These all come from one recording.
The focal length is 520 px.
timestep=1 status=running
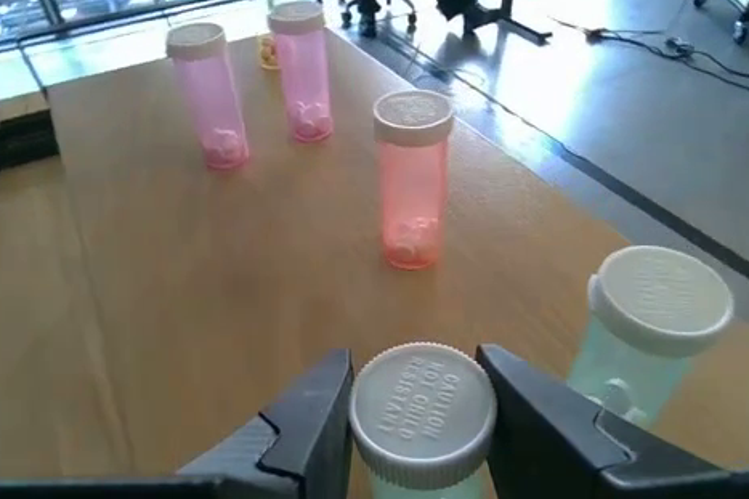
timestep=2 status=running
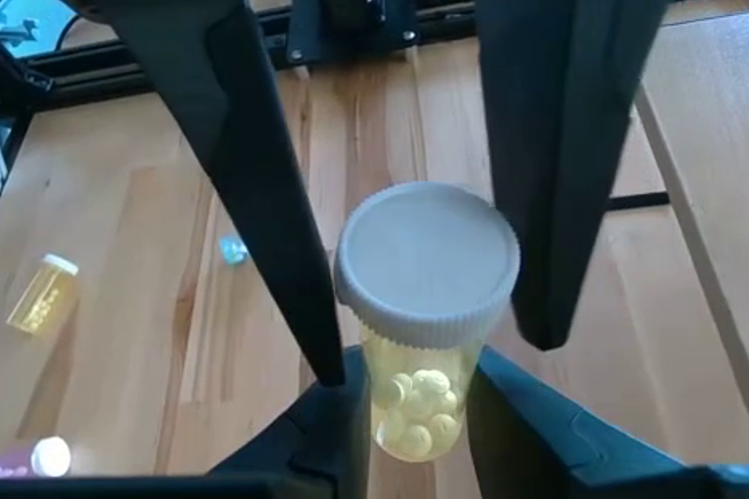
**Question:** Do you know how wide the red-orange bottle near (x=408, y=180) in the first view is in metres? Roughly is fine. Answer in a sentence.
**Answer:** To grasp the red-orange bottle near (x=408, y=180) in the first view, the gripper must open about 0.02 metres.

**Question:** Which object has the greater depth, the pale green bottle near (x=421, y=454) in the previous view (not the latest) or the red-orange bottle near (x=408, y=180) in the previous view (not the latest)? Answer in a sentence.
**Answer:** Of the two, the pale green bottle near (x=421, y=454) in the previous view (not the latest) and the red-orange bottle near (x=408, y=180) in the previous view (not the latest), the farther is the red-orange bottle.

